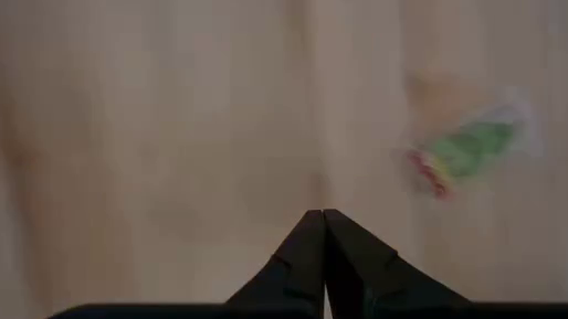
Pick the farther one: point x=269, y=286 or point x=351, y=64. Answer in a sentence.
Of point x=269, y=286 and point x=351, y=64, the more remote from the camera is point x=351, y=64.
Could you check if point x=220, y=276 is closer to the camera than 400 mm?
Yep
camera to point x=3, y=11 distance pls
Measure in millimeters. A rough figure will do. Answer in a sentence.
The z-distance from the camera to point x=3, y=11 is 152 mm.
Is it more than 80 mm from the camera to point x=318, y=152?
Yep
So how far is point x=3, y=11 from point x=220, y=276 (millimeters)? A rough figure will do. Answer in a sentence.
Going straight from point x=3, y=11 to point x=220, y=276 covers 150 mm.
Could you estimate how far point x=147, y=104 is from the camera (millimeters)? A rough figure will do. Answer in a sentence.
The range from the camera to point x=147, y=104 is 163 mm.
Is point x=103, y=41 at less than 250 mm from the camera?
Yep
